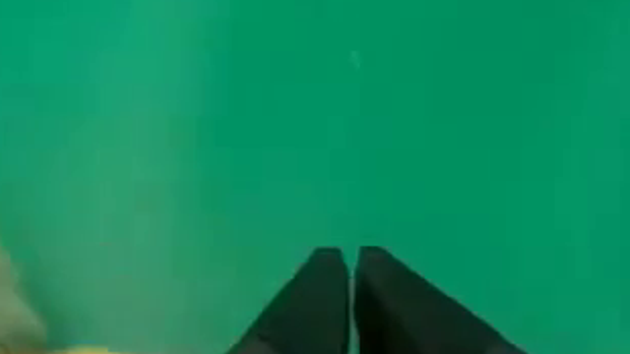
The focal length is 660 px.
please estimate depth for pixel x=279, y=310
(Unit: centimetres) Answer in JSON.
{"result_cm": 7.9}
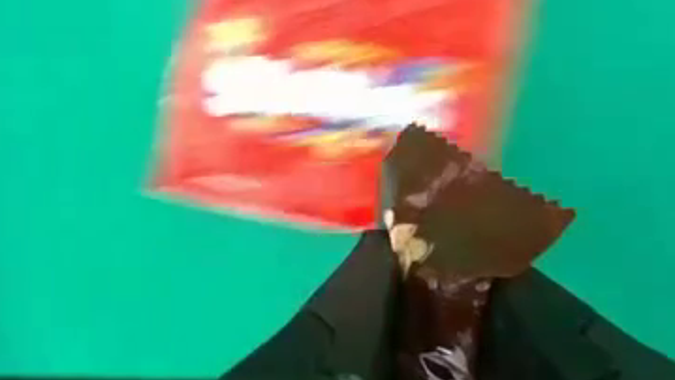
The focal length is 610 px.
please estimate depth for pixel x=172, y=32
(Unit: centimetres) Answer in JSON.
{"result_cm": 17.2}
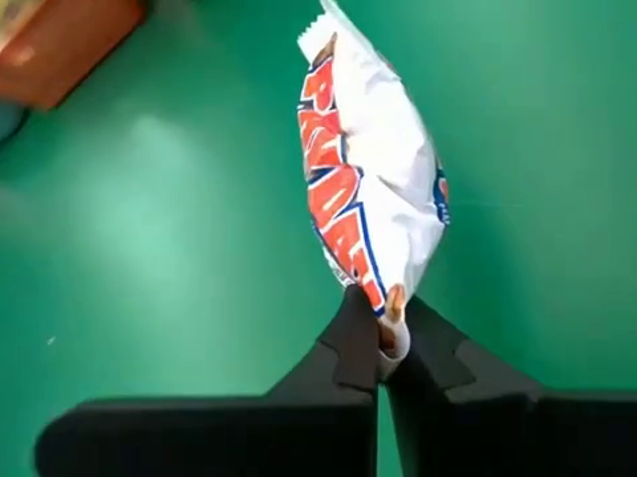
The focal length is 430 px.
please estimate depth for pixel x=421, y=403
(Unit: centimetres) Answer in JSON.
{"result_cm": 6.8}
